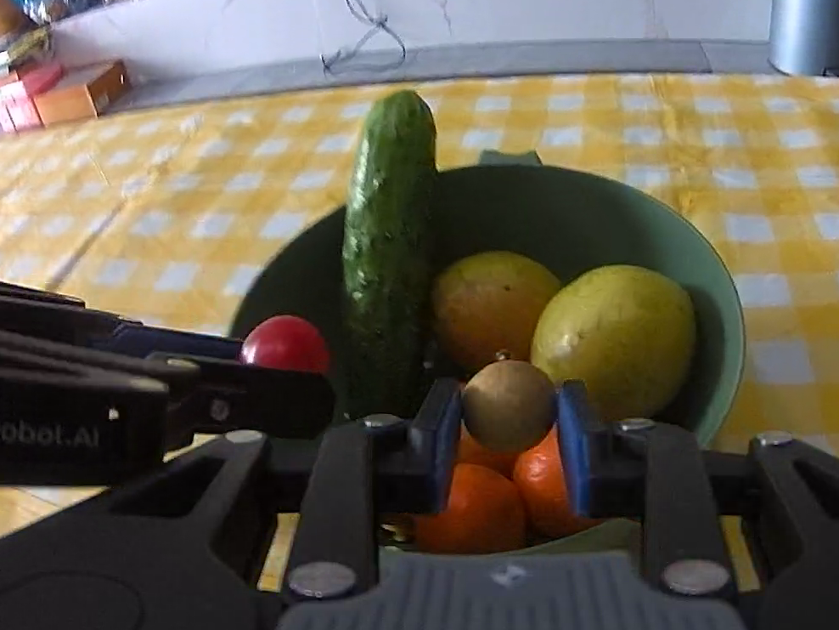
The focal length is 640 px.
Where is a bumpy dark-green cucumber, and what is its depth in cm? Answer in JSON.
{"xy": [385, 248], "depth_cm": 26.0}
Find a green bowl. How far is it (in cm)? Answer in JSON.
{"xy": [574, 221], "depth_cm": 29.8}
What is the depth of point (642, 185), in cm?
41.9
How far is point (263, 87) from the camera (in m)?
1.667
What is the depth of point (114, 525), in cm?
5.7
